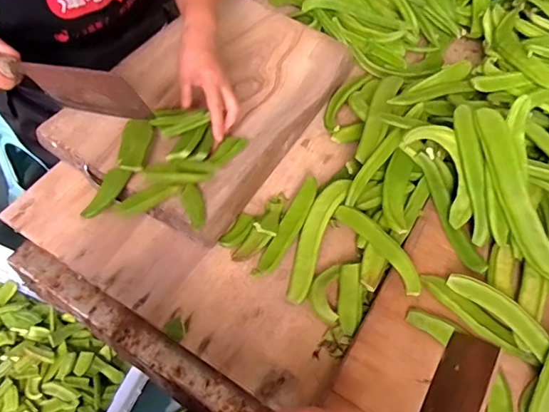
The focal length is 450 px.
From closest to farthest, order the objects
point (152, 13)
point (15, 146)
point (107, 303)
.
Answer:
point (107, 303)
point (152, 13)
point (15, 146)

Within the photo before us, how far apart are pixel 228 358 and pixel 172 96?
0.39m

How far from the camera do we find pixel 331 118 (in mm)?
765

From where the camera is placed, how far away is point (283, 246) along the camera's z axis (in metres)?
0.62

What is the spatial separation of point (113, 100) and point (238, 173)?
0.19 meters

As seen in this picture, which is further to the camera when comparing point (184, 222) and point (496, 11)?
point (496, 11)

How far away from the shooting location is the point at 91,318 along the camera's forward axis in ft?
1.88

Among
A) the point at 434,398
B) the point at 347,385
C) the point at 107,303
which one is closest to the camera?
the point at 434,398

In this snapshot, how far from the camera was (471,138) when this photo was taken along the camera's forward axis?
0.64 meters

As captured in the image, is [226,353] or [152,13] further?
[152,13]

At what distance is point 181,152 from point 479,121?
0.41 meters

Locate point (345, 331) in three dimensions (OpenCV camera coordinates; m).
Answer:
(0.088, 0.156, 0.569)

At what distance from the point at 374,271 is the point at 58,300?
1.379ft

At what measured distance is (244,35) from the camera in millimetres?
796

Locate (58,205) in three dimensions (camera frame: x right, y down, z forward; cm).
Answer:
(-30.1, 0.0, 61.0)

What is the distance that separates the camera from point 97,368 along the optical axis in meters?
1.03

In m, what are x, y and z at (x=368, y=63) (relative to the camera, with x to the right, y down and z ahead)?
(0.165, -0.252, 0.825)

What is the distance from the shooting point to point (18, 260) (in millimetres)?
597

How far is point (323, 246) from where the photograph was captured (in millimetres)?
632

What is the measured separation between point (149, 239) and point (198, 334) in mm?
147

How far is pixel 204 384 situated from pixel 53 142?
394mm

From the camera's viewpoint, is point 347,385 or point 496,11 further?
point 496,11

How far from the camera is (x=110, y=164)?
0.62 meters
